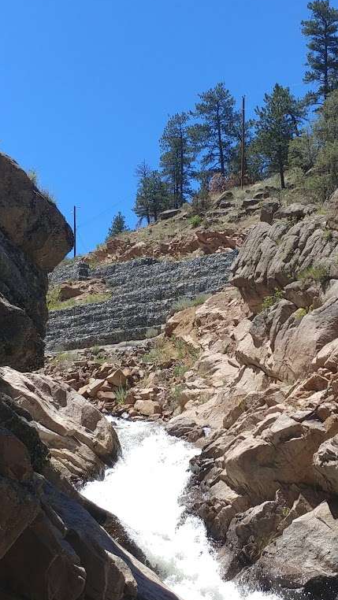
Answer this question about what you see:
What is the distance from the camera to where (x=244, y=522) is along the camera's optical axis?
16.2m

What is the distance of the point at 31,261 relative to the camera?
1190 cm

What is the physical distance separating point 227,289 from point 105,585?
21996 mm

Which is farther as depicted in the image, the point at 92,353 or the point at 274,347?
the point at 92,353

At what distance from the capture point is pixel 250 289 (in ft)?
76.5

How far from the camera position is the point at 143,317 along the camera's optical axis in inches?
1274

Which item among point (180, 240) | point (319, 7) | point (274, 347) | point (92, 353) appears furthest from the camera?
point (319, 7)

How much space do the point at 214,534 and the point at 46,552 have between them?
9595mm

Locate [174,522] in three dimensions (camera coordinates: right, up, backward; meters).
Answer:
(0.12, -4.89, -18.18)

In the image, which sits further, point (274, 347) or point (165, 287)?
point (165, 287)

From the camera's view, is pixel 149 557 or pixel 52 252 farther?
pixel 149 557

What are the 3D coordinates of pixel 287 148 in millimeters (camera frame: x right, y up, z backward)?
(7037, 8967, -48941)

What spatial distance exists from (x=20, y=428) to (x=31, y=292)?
2.73 metres

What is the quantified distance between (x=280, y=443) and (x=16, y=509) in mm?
9112

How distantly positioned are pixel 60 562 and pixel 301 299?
13.0 meters

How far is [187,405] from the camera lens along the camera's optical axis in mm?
22860

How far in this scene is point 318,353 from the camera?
18.1 metres

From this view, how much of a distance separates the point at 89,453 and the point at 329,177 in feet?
59.1

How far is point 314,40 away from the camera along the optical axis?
55574 mm

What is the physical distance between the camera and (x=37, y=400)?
690 inches

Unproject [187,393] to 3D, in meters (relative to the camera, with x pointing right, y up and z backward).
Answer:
(0.53, -2.61, -23.17)

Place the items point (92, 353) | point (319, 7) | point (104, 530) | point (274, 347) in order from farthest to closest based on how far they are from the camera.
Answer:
point (319, 7) → point (92, 353) → point (274, 347) → point (104, 530)

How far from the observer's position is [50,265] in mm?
12480
